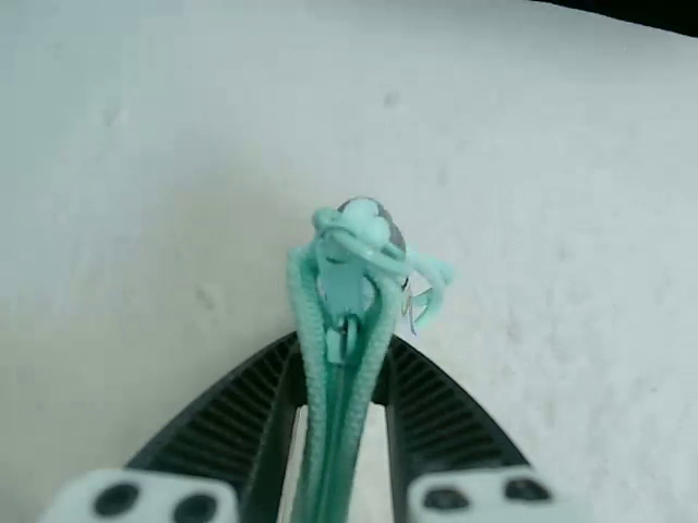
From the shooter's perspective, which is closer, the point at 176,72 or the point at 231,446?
the point at 231,446

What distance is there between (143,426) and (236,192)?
0.17 meters

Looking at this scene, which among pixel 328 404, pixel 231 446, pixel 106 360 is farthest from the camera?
pixel 106 360

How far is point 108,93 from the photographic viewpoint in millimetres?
407

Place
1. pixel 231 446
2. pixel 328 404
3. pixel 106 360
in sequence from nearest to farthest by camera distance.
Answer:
pixel 231 446, pixel 328 404, pixel 106 360

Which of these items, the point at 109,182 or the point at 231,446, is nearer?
the point at 231,446

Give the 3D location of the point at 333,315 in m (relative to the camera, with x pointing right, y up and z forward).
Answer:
(-0.007, -0.015, 0.133)

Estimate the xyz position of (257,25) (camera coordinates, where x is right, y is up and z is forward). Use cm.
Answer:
(-8.6, 20.1, 42.0)

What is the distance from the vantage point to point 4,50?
428mm

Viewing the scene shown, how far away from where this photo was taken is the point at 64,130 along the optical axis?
1.307ft

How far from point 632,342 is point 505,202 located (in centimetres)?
12.7

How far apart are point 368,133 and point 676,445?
30.1 cm

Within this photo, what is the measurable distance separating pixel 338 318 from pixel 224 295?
233 millimetres

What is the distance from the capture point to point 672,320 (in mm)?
332

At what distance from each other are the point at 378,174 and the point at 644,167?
19.6 centimetres

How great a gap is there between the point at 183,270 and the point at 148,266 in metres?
0.03

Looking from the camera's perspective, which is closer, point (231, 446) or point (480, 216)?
point (231, 446)

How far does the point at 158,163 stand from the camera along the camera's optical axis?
38.6cm

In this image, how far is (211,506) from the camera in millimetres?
75

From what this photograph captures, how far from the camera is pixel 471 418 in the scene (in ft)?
0.33

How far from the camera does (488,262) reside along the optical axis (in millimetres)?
346

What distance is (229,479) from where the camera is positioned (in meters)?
0.08

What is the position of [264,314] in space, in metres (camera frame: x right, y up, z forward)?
(-0.066, -0.036, 0.342)
